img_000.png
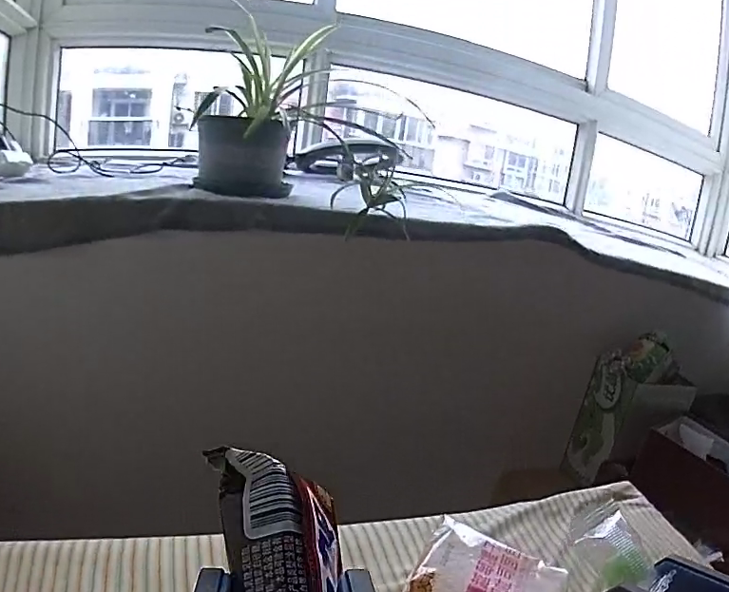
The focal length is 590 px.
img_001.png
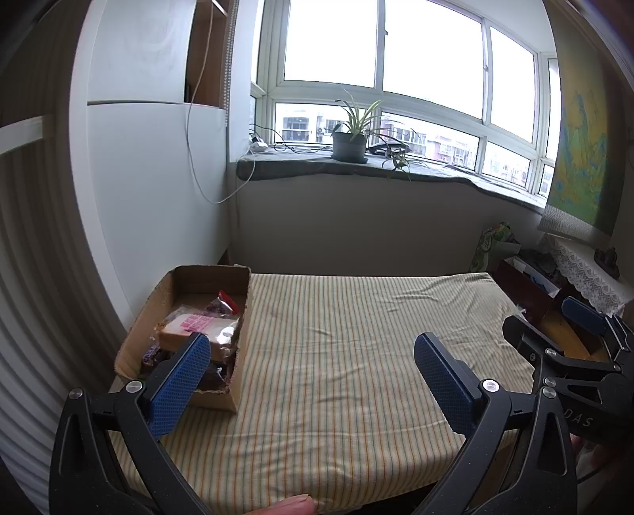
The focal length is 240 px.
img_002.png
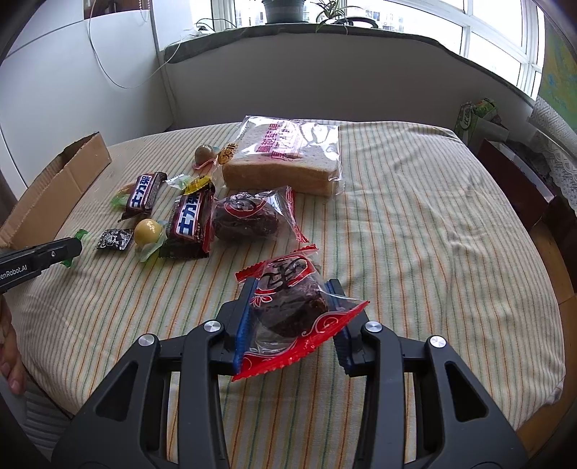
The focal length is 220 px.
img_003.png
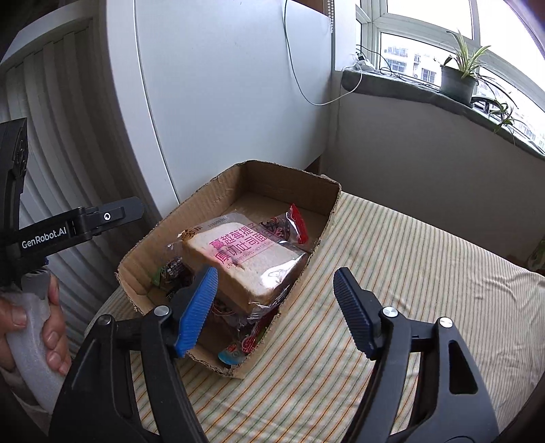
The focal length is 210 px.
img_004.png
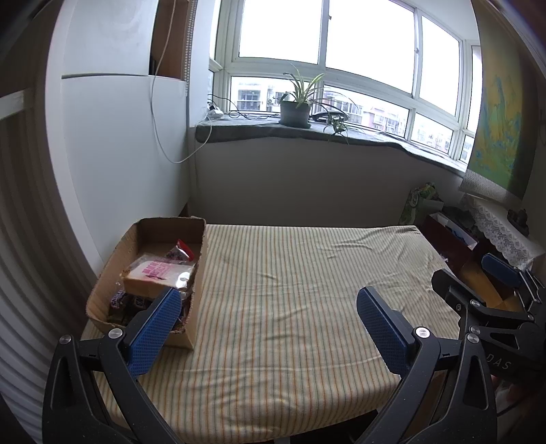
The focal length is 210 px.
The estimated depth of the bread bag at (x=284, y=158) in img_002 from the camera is 18.0 centimeters.
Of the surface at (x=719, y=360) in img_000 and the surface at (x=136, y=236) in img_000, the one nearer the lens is the surface at (x=136, y=236) in img_000.
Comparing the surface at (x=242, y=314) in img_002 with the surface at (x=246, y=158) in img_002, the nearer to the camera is the surface at (x=242, y=314) in img_002.
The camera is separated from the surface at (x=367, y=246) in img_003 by 26.3 centimeters.
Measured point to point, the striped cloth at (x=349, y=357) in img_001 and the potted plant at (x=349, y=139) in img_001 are 75.4 centimeters apart.
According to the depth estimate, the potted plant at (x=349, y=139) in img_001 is 80.3 centimeters from the camera.
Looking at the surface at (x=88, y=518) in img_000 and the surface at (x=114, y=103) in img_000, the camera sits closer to the surface at (x=88, y=518) in img_000.
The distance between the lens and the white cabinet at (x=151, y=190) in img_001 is 37.7 centimeters.
